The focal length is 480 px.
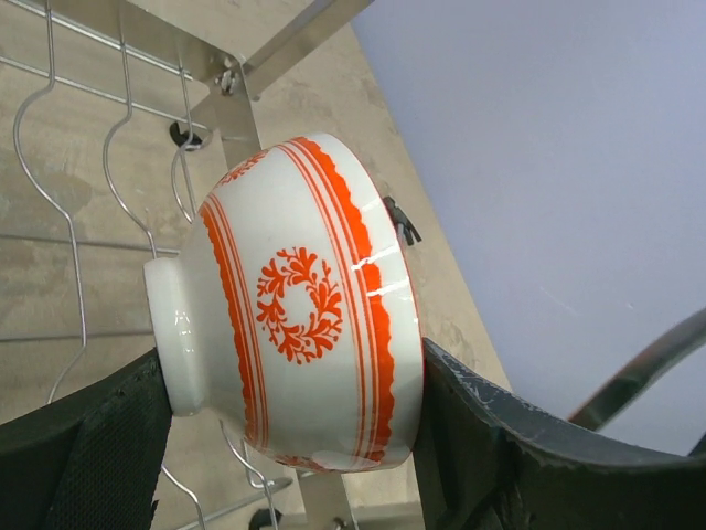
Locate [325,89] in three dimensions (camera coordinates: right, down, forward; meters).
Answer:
(-0.032, -0.199, 0.541)

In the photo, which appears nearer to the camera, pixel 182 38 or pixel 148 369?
pixel 148 369

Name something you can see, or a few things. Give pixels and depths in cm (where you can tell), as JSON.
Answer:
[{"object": "bowl", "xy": [292, 277], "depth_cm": 10.6}, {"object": "rack wires", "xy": [76, 277]}]

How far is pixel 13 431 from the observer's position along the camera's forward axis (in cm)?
7.9

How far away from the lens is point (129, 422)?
0.341 ft

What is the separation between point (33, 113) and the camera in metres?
0.246

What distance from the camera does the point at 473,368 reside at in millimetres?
587

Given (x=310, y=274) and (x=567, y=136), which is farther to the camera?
(x=567, y=136)

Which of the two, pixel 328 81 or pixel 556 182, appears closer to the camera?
pixel 328 81

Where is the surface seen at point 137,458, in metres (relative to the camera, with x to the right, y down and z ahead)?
(-0.051, 0.046, 0.108)

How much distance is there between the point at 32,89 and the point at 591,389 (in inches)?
26.84

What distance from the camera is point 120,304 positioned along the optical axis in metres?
0.248

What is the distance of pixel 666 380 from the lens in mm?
602

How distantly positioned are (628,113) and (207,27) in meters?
0.475

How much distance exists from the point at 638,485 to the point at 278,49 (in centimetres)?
27.2

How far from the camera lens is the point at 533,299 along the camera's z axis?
0.655m

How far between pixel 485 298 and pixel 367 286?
606mm

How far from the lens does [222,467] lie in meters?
0.261
